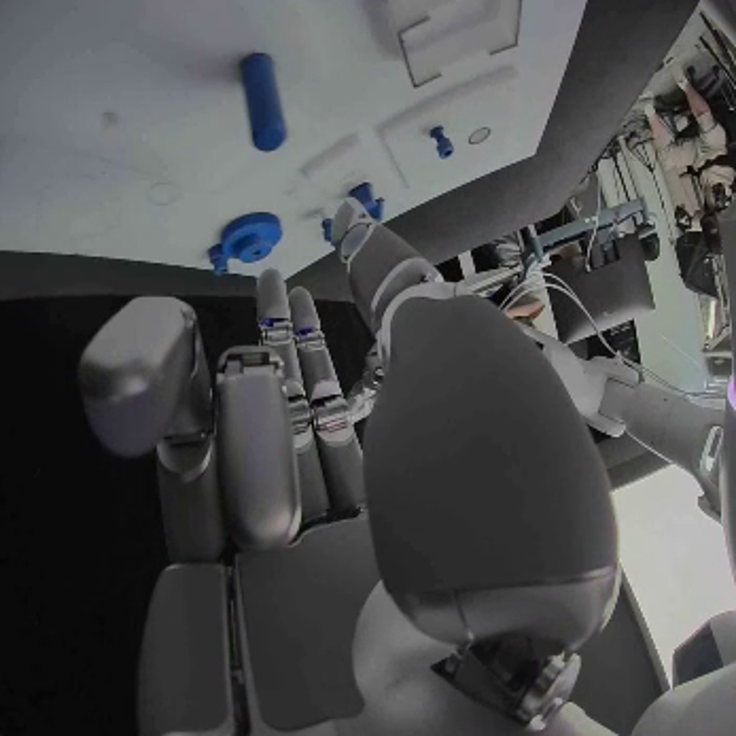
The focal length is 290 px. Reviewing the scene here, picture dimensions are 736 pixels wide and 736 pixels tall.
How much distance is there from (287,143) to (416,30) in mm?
104

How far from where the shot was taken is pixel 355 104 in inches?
6.04

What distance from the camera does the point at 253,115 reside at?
0.310ft

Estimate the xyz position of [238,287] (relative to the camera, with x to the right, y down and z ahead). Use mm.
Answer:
(-187, -91, 380)

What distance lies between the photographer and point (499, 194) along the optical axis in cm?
37.8

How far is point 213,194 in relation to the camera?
0.18 metres

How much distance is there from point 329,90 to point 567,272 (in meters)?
1.51

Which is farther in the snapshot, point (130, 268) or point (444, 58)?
point (130, 268)

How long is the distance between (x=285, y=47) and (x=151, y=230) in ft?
0.51

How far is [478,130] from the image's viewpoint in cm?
20.3

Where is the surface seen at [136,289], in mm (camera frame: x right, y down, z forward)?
(-256, -65, 250)

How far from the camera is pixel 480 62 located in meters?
0.14

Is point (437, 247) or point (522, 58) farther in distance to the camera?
point (437, 247)

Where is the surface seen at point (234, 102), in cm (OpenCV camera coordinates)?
(-7.4, -11.4, 11.8)

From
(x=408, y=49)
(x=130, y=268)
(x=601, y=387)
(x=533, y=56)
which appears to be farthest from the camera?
(x=601, y=387)

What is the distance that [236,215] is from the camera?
216 mm

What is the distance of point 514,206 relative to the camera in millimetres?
443

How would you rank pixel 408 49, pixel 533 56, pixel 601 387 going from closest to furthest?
pixel 408 49, pixel 533 56, pixel 601 387

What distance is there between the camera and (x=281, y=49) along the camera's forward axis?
101mm

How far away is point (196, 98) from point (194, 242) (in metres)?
0.14

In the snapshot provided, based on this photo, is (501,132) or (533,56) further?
(501,132)

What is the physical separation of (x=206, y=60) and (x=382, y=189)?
19.5 cm

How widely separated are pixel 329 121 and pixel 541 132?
9.35 inches
